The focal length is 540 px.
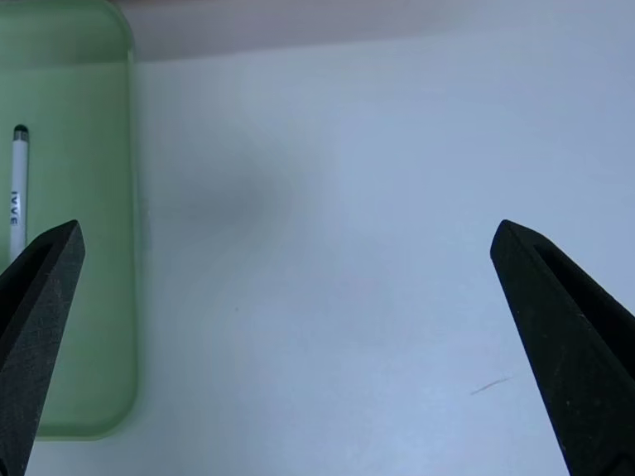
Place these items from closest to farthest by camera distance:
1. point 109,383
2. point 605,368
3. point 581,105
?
1. point 605,368
2. point 109,383
3. point 581,105

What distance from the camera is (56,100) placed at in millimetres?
320

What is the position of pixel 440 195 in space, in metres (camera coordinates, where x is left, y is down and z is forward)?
(-0.070, -0.024, 0.330)

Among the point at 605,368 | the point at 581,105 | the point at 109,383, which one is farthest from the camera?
the point at 581,105

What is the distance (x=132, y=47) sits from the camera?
32.4cm

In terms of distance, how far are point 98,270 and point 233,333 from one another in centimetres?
9.1

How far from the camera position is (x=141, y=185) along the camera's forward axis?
32.0 centimetres

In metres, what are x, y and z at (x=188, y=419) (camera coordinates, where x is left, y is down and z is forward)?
(0.077, 0.108, 0.308)

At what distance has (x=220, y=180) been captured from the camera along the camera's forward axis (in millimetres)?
323

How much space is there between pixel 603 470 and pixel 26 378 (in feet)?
0.29

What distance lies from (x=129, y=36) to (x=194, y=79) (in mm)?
49

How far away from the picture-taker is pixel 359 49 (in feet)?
1.10

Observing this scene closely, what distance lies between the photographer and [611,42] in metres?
0.34

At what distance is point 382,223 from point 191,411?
159 mm

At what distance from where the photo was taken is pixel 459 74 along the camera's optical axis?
0.34 meters

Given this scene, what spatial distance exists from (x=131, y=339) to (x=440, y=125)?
8.82 inches

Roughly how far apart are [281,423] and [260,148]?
0.16 metres

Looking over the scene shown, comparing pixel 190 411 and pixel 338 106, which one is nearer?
pixel 190 411

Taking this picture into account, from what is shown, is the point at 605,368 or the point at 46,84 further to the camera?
the point at 46,84

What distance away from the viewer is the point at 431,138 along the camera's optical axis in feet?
1.09

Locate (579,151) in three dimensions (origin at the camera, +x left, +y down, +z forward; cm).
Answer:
(-14.9, -4.9, 33.7)

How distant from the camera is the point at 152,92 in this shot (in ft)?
1.07
